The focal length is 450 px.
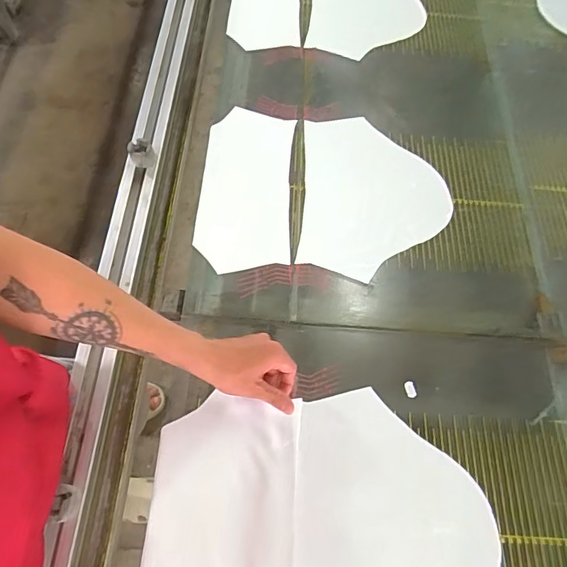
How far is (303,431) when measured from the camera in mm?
571

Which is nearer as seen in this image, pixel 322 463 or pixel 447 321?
pixel 322 463

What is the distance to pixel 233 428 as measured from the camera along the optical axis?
56.5cm

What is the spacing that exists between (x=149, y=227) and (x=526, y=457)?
60.6 centimetres

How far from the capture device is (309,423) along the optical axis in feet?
1.887

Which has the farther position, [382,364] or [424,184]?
[424,184]

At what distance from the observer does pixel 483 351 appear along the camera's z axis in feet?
2.053

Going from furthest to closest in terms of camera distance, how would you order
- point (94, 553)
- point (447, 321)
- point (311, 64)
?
1. point (311, 64)
2. point (447, 321)
3. point (94, 553)

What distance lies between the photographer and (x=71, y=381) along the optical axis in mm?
560

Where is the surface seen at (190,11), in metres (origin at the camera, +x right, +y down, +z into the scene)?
(-0.186, -0.543, 0.898)

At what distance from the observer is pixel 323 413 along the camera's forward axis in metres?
0.581

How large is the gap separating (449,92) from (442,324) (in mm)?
473

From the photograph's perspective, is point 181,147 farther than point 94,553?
Yes

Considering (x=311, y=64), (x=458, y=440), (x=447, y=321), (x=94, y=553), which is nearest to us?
(x=94, y=553)

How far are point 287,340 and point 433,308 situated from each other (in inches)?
8.62

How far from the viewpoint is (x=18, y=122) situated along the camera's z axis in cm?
170.4

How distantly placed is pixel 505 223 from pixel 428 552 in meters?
0.493

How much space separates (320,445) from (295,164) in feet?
1.456

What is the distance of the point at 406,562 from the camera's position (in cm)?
51.0

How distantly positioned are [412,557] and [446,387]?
20.8 cm

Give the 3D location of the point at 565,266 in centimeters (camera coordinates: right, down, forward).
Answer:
(43.3, -2.6, 69.0)

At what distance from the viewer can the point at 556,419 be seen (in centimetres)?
58.7

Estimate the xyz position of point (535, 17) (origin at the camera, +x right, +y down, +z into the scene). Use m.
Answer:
(0.500, -0.528, 0.891)
